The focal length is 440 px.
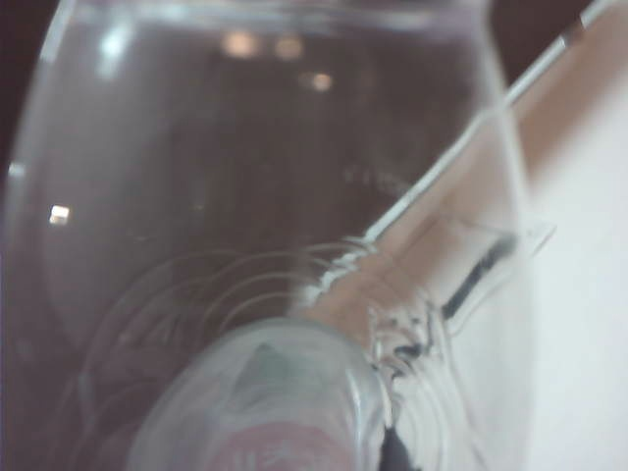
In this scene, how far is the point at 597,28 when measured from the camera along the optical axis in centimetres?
54.0

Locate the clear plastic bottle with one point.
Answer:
(276,196)

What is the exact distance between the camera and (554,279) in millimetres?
313

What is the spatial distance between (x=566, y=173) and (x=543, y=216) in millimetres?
55

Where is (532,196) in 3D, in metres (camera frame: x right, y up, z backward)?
(0.181, 0.034, -0.385)

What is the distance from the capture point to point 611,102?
42.3 cm

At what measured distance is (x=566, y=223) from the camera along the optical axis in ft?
1.129

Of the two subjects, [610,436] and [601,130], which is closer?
[610,436]

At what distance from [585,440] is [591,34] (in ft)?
1.646

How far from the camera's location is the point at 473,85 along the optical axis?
66.0 centimetres

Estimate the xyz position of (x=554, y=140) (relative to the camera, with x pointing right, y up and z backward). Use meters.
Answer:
(0.221, 0.091, -0.426)

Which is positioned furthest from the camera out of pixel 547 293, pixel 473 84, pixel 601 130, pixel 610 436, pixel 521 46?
pixel 473 84

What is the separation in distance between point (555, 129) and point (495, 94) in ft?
0.824

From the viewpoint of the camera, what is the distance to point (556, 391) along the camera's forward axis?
0.256m

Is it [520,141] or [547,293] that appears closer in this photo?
[547,293]

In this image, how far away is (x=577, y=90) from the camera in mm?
467

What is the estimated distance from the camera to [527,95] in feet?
1.678

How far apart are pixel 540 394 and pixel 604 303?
7.4cm
